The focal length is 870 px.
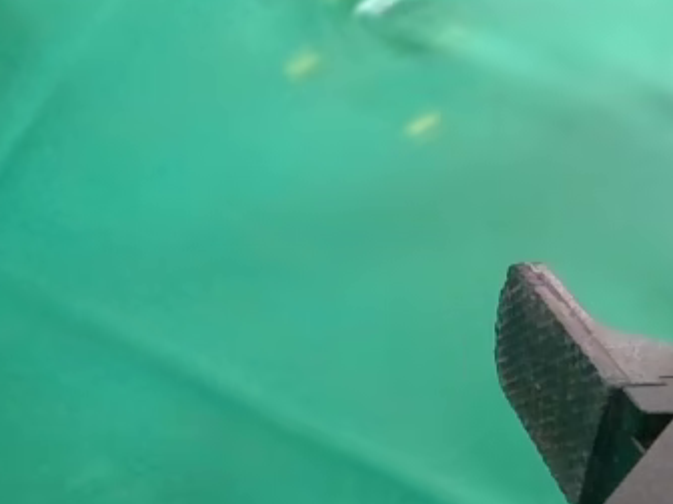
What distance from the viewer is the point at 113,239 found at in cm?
35.6

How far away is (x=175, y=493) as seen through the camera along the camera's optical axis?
1.028 ft

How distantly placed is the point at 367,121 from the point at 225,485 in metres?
0.196

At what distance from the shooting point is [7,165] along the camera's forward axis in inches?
13.98

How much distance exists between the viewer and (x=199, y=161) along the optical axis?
39.0cm

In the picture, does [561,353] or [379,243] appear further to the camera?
[379,243]

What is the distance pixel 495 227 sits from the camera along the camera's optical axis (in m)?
0.429

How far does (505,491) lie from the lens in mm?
362

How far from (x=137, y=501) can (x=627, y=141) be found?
1.048 feet

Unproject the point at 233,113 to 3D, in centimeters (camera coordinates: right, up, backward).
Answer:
(-5.0, 6.6, -41.0)

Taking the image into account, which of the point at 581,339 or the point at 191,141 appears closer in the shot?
the point at 581,339

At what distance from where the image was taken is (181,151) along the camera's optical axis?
389 mm

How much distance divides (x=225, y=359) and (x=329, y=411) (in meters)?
0.046

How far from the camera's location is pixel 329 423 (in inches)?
13.73

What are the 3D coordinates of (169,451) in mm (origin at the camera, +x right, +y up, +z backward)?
(-63, -74, -320)

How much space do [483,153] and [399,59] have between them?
0.215ft

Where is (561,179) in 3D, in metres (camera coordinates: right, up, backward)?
(0.107, 0.036, -0.458)

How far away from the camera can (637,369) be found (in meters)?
0.133

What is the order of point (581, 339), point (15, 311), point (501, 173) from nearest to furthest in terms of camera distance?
1. point (581, 339)
2. point (15, 311)
3. point (501, 173)

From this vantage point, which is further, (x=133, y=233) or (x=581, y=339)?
(x=133, y=233)

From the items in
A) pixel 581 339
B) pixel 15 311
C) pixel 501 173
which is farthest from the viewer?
pixel 501 173

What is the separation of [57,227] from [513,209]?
0.216m

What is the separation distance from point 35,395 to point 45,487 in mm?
35
